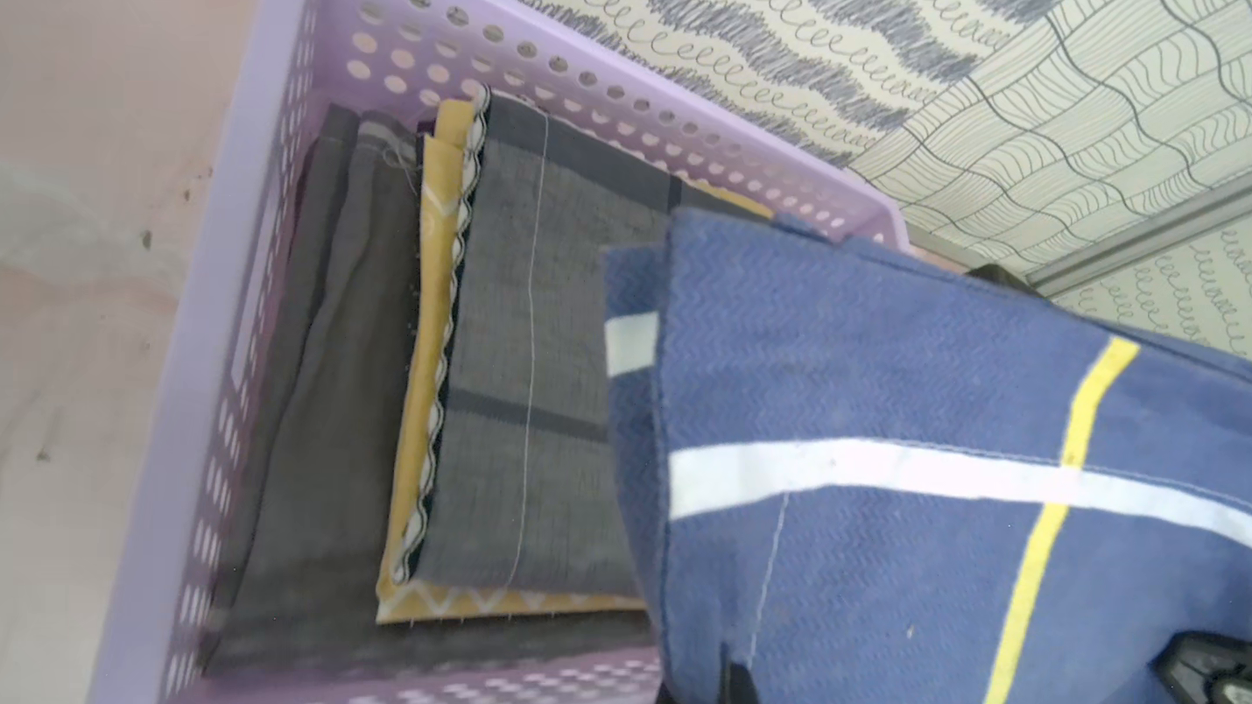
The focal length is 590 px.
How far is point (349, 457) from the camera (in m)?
0.206
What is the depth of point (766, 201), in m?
0.343
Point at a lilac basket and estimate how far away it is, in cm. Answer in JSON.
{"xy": [377, 29], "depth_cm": 24.0}
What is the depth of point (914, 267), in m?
0.102
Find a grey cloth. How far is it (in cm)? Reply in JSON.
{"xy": [524, 522], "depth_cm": 19.8}
